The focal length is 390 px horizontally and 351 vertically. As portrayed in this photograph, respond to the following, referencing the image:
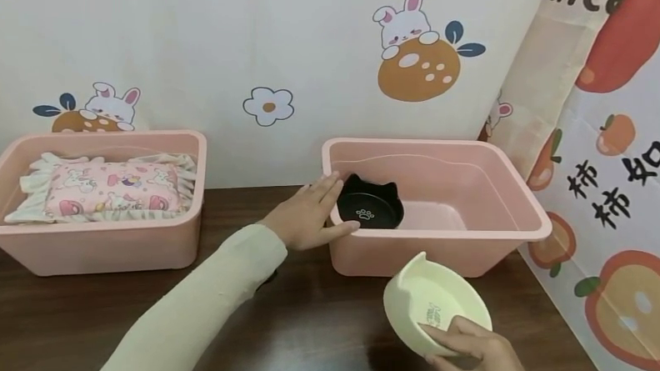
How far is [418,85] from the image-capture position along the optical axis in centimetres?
66.6

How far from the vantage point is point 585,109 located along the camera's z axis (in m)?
0.572

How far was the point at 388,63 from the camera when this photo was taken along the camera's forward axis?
2.053 feet

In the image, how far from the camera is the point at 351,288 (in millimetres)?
666

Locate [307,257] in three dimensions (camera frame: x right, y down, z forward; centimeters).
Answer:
(-4.1, 13.8, 68.8)

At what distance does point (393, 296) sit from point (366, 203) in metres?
0.293

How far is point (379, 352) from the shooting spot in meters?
0.605

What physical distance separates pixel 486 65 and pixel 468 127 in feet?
0.489

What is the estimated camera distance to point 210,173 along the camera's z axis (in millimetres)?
734

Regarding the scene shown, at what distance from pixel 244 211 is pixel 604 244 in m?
0.630

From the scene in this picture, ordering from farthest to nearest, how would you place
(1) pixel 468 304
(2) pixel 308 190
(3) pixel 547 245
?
(3) pixel 547 245 → (2) pixel 308 190 → (1) pixel 468 304

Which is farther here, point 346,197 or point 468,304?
point 346,197

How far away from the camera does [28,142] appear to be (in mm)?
577

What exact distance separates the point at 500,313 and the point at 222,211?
1.821ft

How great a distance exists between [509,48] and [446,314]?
0.456 meters

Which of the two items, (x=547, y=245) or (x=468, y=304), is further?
(x=547, y=245)

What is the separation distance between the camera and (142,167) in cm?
60.6

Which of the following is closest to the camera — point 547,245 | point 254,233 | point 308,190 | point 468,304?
point 254,233

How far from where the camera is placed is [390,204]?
2.405 ft

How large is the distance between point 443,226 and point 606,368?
0.312m

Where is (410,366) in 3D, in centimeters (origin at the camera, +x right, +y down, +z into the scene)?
(11.2, 28.4, 59.7)

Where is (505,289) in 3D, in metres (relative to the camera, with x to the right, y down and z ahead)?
(0.299, 0.196, 0.732)
